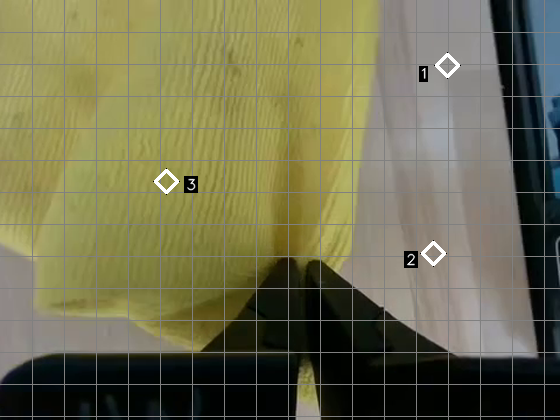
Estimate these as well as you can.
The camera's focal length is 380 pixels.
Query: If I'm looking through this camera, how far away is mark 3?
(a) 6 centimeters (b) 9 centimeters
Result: b
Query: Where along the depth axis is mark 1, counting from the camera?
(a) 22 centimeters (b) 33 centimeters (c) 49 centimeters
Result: a
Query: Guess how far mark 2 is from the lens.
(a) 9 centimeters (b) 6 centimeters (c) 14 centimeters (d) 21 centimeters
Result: d
